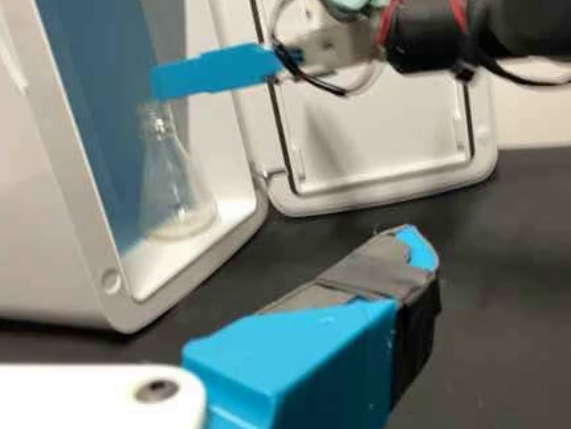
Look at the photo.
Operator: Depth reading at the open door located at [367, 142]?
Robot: roughly 66 cm
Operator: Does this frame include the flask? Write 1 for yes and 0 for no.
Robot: 1
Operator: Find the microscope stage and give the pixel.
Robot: no microscope stage in this image
